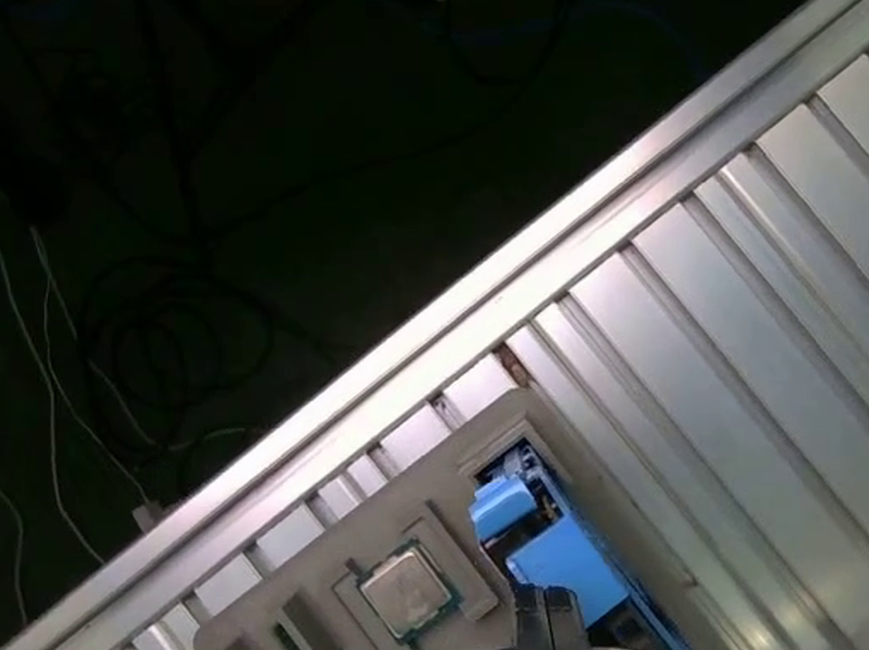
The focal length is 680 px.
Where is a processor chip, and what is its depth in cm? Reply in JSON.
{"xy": [403, 589], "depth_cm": 31.0}
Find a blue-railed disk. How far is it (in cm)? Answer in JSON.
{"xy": [557, 563], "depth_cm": 17.4}
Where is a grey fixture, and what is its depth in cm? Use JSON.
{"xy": [299, 592], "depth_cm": 32.0}
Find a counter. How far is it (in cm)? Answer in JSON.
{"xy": [844, 365], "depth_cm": 33.0}
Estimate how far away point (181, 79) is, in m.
1.185
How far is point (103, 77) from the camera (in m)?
1.195
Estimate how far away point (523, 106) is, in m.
1.178
